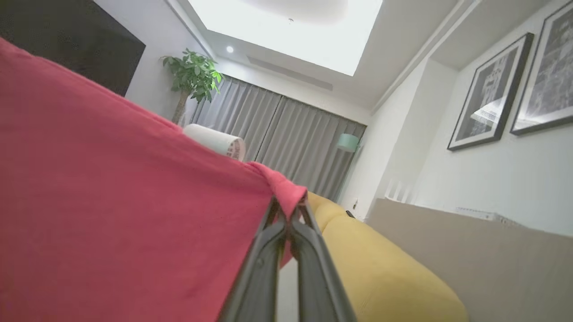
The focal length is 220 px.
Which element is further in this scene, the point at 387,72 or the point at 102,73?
the point at 387,72

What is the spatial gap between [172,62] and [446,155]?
10.946ft

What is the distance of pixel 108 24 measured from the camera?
2.019m

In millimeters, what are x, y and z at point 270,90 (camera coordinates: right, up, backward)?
(-288, 1561, -3891)

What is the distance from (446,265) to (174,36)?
3727mm

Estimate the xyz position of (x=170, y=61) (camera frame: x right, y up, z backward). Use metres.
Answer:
(-1.563, 1.575, -2.924)

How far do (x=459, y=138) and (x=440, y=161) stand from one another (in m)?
0.219

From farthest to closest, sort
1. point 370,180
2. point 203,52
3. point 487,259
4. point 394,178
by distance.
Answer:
point 203,52
point 370,180
point 394,178
point 487,259

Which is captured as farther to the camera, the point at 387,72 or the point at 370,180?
the point at 387,72

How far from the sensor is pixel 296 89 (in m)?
3.852

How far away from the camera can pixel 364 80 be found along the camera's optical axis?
3000mm

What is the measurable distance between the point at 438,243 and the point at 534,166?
510 millimetres

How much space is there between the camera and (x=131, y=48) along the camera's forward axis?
2.352m

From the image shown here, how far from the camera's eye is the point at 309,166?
3.823 meters

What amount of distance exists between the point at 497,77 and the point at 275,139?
303.8cm

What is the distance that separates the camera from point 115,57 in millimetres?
2211

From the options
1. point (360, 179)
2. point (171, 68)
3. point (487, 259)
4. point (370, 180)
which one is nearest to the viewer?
point (487, 259)

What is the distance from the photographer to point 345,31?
234.6 cm

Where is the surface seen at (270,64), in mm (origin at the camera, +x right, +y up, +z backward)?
(-271, 1911, -3657)

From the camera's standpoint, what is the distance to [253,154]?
3.917 metres

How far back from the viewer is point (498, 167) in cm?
100.9

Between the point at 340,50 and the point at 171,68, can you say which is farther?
the point at 171,68

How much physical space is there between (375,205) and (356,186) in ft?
2.928
